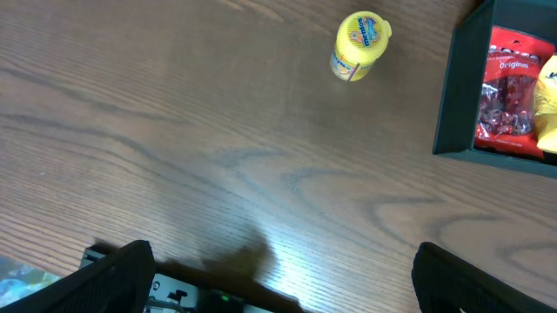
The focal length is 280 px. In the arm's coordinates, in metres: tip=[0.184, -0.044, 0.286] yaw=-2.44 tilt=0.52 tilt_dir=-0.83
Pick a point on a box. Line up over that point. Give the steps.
Box: pixel (525, 16)
Going straight down, the gripper lands at: (284, 195)
Offset right in the image ≈ 0.281 m
Offset up in the image ≈ 0.216 m
Image right, in the arm's axes = (cos(yaw), sin(yaw)) = (cos(-2.44), sin(-2.44)) = (-0.764, -0.645)
Image up, in the arm's axes = (-sin(yaw), cos(yaw)) = (0.645, -0.764)
Move = offset right · image right + offset up · image up = 0.281 · (-0.764, -0.645) + 0.216 · (0.645, -0.764) = (-0.075, -0.346) m
Goal = tip + move = (0.184, -0.044) + (-0.075, -0.346) = (0.109, -0.390) m
Distance to move = √((-0.075)² + (-0.346)²) = 0.354 m
Lined up already (within 0.02 m)? 0.354 ≥ 0.02, so no
